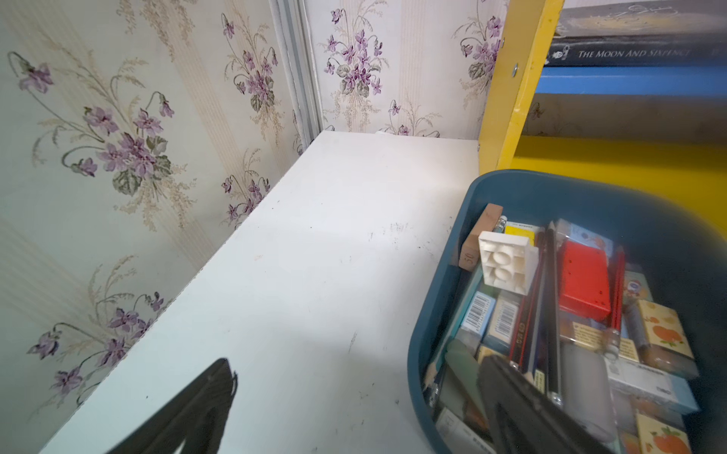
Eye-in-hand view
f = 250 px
Figure out whether point (316,346) or point (289,415) is nearer the camera. -> Point (289,415).
Figure out whether point (512,387) or point (627,302) is nearer the camera. -> Point (512,387).
If I'm looking through this camera, how far away is point (170,349)? A rough figure will do. -> 0.22 metres.
What's the 3D distance point (238,330) to point (316,346)? A rough figure will do. -> 0.08 metres.
